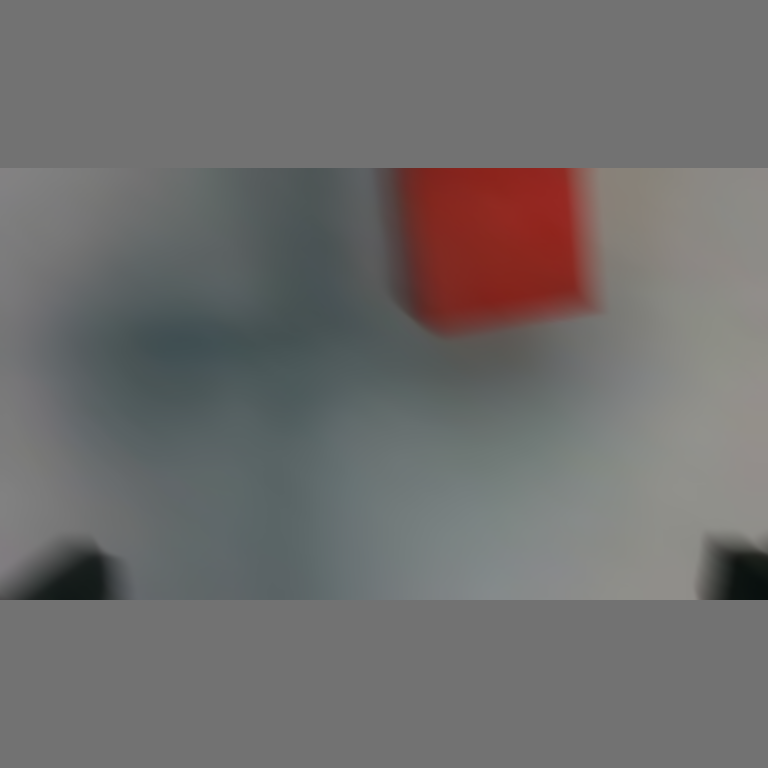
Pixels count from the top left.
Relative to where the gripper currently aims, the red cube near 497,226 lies 1.9 centimetres right and 3.9 centimetres up.
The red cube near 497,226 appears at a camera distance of 17.8 centimetres.
